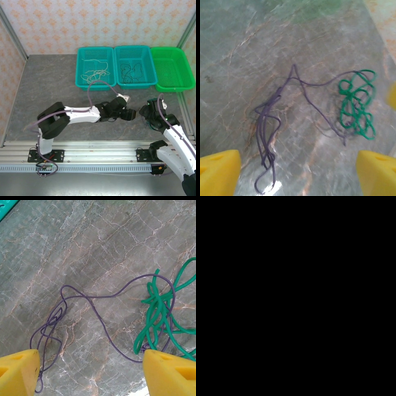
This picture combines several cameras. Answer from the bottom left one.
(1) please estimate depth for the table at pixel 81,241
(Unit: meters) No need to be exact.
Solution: That's 0.20 meters.
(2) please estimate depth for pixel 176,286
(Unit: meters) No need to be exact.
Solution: That's 0.17 meters.
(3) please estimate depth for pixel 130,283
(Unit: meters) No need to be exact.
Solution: That's 0.18 meters.
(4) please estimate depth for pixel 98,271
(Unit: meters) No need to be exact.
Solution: That's 0.19 meters.
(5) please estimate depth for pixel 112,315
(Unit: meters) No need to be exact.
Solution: That's 0.19 meters.
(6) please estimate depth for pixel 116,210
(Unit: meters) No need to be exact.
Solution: That's 0.19 meters.
